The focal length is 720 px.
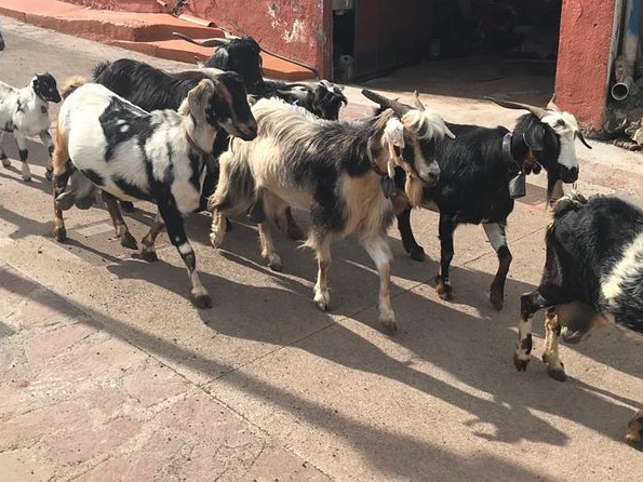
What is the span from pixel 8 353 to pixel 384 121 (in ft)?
8.77

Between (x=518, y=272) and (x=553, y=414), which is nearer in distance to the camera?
(x=553, y=414)

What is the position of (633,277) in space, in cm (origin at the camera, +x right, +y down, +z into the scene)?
(158, 18, 364)

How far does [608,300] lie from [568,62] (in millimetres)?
5506

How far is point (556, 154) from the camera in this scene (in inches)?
173

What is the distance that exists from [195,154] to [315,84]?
6.08 ft

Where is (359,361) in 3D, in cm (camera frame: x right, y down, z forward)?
(23, 74, 443)

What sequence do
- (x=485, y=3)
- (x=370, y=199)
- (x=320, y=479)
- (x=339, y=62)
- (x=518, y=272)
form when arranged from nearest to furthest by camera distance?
1. (x=320, y=479)
2. (x=370, y=199)
3. (x=518, y=272)
4. (x=339, y=62)
5. (x=485, y=3)

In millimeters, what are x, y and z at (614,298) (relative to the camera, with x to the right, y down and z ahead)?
(1498, 296, 3687)

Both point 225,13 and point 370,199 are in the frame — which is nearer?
point 370,199

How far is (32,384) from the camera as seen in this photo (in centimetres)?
406

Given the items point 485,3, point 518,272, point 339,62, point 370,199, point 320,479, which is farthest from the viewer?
point 485,3

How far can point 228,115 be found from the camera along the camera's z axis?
4.70m

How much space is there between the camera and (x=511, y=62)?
13.2 meters

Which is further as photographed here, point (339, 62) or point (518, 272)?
point (339, 62)

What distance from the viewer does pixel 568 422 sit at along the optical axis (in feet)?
12.9

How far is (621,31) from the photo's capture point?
821 centimetres

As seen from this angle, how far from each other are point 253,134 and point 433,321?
1.75 meters

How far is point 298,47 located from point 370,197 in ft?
23.4

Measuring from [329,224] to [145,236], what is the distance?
69.6 inches

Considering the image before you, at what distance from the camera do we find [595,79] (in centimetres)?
828

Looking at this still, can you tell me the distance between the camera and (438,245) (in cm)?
612

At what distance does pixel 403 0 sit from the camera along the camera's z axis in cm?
1233
